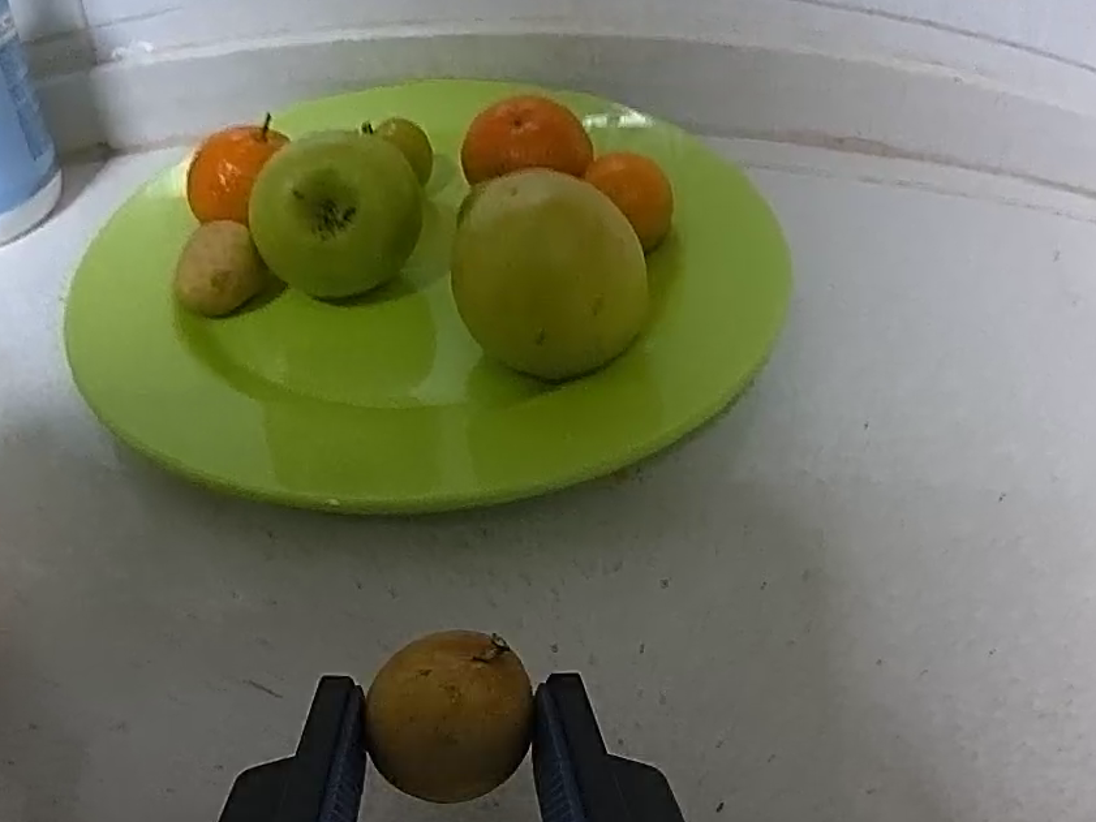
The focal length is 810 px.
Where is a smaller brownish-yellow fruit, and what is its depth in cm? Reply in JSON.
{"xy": [451, 714], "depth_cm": 11.0}
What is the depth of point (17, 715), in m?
0.158
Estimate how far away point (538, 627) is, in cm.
16.8
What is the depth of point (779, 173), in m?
0.290
